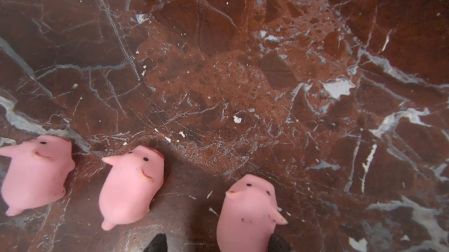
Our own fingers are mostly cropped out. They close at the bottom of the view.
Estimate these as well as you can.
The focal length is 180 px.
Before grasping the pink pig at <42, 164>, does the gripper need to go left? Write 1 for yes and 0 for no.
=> 1
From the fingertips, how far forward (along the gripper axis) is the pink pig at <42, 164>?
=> 3.0 centimeters
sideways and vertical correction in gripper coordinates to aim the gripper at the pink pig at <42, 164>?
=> left 11.0 centimeters and up 2.6 centimeters
